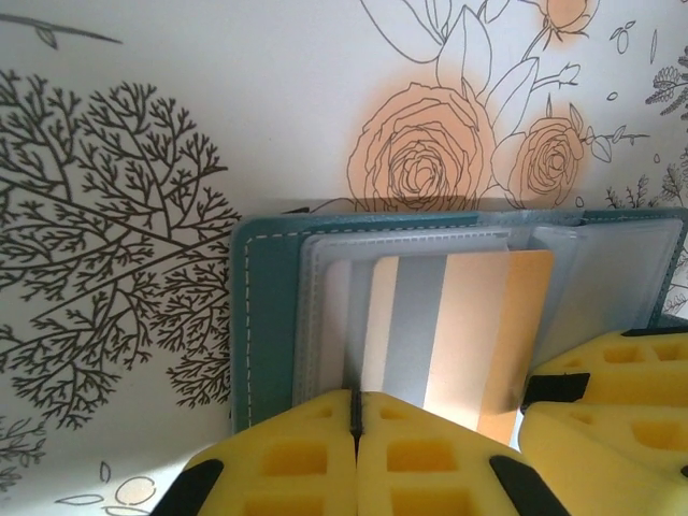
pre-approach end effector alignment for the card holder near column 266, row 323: left by 1.8 centimetres; up by 2.4 centimetres
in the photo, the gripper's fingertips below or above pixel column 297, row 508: above
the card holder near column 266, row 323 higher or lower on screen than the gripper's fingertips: higher
